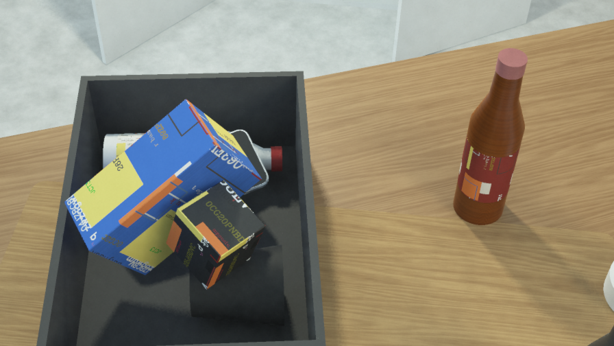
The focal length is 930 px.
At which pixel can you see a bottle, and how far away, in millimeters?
(492,144), 999 millimeters

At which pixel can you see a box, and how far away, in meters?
(157, 187), 0.880 meters

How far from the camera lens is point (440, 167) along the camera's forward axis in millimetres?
1161

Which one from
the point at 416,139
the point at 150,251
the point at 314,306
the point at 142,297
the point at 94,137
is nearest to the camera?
the point at 314,306

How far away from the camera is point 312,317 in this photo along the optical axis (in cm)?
88.7

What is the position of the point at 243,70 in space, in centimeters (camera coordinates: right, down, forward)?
(-15.9, -25.7, 233.0)

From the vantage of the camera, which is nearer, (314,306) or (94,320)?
(314,306)

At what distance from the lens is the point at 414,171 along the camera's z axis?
45.47 inches

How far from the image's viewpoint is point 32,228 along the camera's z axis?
1.08 meters

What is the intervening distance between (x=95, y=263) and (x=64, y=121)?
1219 mm

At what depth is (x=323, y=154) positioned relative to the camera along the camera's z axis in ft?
3.85

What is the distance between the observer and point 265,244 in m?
1.07

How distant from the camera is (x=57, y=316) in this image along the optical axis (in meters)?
0.88

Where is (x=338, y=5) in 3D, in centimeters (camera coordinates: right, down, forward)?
(8.5, -45.6, 252.1)

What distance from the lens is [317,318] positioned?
33.82 inches

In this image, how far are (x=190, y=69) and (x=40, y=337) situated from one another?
1.54 metres

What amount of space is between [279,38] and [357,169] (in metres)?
1.32

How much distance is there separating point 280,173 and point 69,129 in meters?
0.28

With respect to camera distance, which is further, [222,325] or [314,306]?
[222,325]
